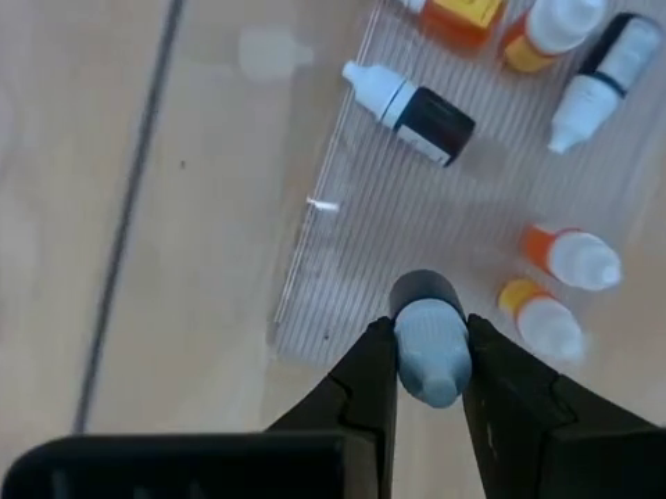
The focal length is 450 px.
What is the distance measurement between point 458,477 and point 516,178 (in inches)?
5.23

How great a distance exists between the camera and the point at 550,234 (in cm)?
15.2

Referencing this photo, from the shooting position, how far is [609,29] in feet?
0.48

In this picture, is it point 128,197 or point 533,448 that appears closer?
point 533,448

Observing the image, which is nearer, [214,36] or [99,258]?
[214,36]

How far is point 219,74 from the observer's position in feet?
0.57

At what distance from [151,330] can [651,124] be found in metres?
0.22

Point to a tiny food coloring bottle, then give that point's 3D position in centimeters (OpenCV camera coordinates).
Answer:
(429, 348), at (1.9, 1.9, 8.6)

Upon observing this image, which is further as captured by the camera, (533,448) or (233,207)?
(233,207)

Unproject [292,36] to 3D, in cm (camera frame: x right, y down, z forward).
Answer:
(-1.5, -7.9, 16.8)

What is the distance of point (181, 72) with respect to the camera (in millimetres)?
175

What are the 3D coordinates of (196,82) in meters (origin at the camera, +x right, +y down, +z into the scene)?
(-0.051, -0.063, 0.175)

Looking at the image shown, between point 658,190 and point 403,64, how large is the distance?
111 mm

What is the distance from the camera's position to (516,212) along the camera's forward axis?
0.558 ft

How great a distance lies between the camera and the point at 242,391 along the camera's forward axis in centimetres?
19.7

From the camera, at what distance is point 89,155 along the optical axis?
7.28 inches

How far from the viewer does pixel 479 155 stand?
0.17 metres

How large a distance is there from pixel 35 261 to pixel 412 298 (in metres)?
0.17
